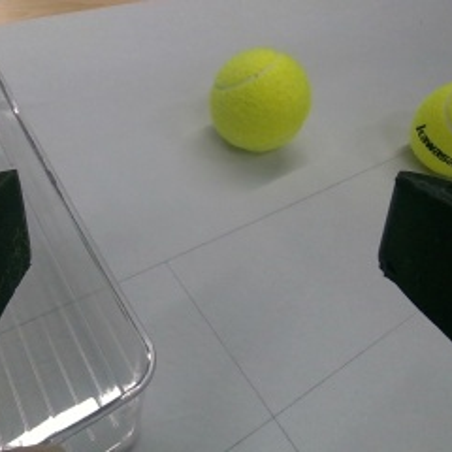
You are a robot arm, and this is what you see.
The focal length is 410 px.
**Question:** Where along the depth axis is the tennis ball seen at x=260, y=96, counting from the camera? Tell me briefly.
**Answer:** Around 0.243 m.

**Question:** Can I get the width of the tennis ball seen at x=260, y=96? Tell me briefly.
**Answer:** Looks like 0.062 m.

